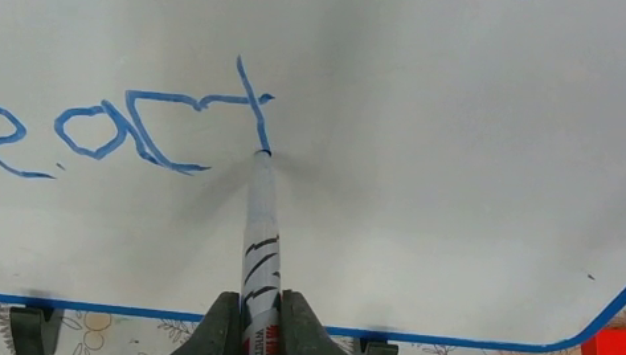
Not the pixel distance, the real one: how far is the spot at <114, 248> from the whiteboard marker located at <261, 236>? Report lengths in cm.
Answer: Estimated: 8.7 cm.
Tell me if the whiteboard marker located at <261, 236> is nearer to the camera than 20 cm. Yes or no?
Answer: yes
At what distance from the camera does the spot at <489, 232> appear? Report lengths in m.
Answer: That's 0.197 m.
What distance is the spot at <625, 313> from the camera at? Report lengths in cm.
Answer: It's roughly 29.2 cm from the lens.
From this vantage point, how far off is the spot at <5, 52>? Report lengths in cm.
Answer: Depth: 15.1 cm.
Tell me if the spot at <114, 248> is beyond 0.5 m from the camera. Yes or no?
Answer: no
